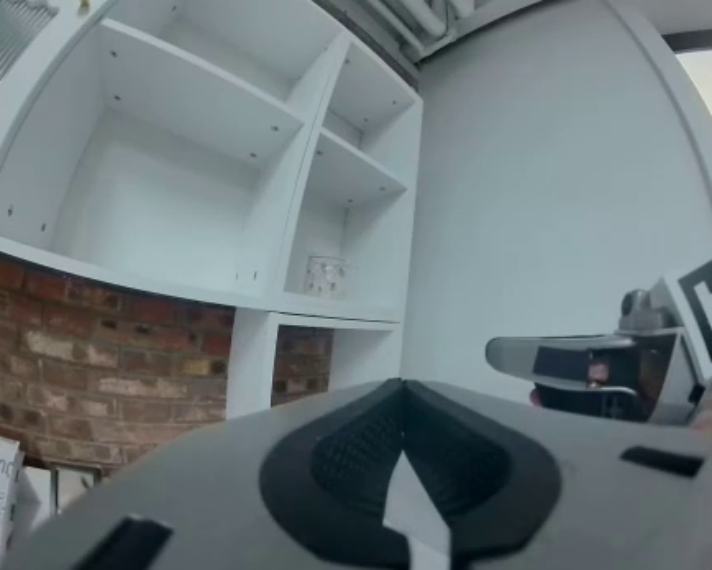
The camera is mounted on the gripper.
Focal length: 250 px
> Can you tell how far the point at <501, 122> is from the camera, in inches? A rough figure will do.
29 inches.
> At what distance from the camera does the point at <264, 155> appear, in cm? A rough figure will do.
51 centimetres.
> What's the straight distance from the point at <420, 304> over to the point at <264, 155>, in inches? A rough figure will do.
28 inches.
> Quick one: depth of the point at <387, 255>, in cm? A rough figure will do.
59 centimetres.
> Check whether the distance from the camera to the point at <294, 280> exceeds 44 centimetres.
Yep.
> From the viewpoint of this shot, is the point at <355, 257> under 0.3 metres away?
Nope.
